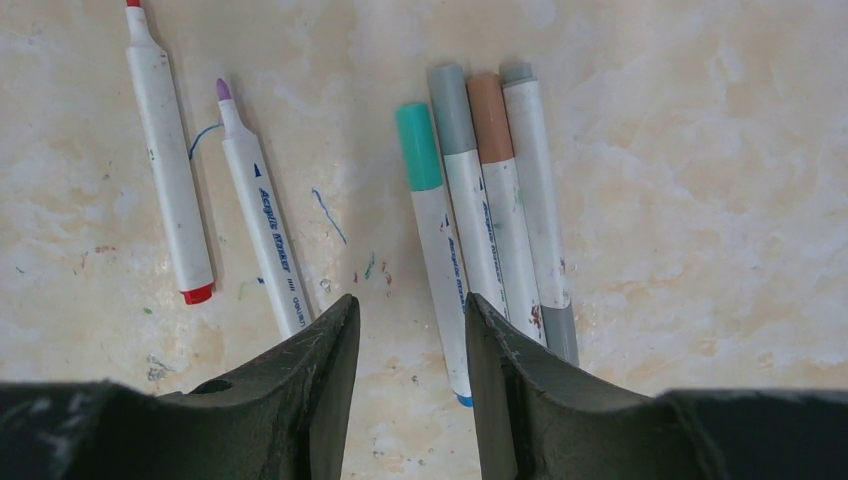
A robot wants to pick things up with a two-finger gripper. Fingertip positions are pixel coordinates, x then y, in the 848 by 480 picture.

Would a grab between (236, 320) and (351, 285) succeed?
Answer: Yes

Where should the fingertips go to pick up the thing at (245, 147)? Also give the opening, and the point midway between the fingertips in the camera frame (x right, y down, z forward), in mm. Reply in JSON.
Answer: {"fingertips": [[228, 232], [305, 205]], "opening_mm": 32, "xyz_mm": [-60, -9, 165]}

